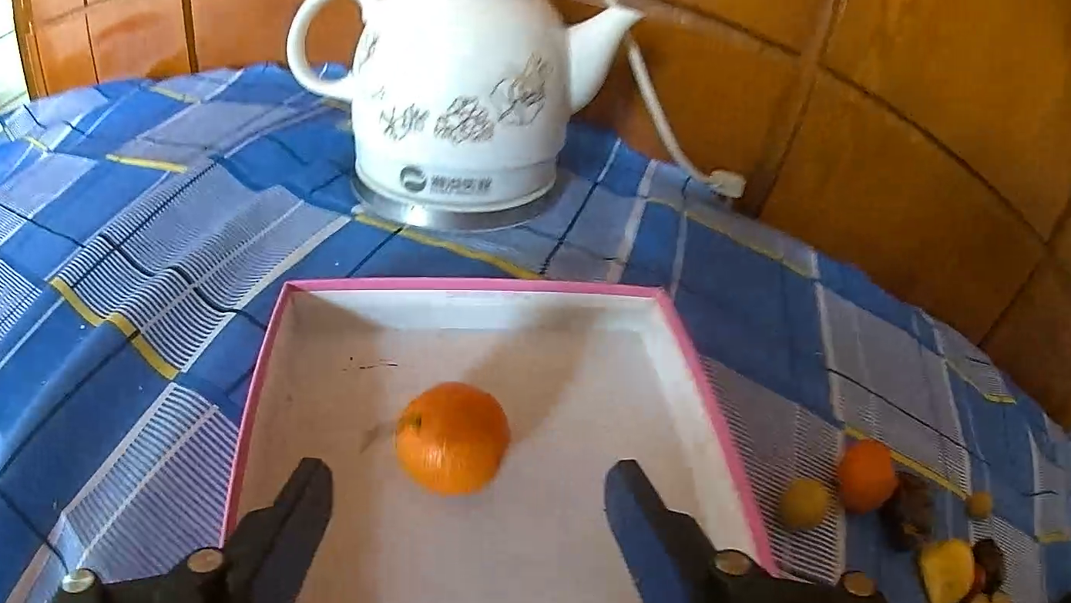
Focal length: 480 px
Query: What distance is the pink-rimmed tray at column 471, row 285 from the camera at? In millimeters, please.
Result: 224 mm
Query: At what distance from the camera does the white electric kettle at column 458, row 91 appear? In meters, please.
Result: 0.238 m
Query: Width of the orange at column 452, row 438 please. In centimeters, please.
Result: 4.0 cm
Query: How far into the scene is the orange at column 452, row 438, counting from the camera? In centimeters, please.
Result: 15.5 cm
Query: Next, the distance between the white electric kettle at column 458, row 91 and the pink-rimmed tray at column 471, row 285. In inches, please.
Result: 4.5 in
